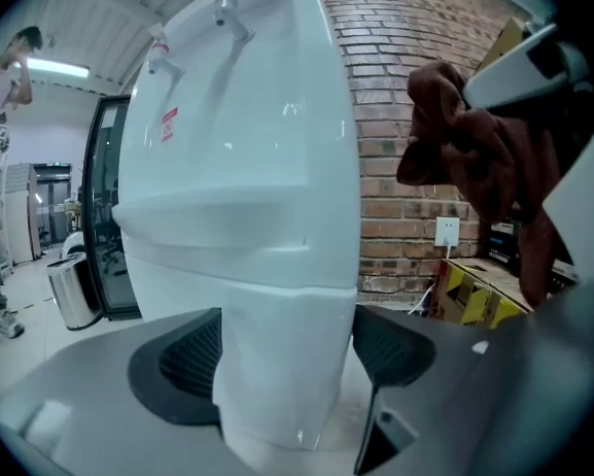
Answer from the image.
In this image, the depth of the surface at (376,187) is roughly 422 mm.
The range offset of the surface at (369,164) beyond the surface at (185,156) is 289 mm.
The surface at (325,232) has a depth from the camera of 74 mm.
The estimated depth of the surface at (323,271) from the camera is 75 mm.
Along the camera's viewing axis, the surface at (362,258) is 473 mm out.
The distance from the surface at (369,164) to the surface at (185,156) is 459 mm.
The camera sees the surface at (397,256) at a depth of 439 mm.
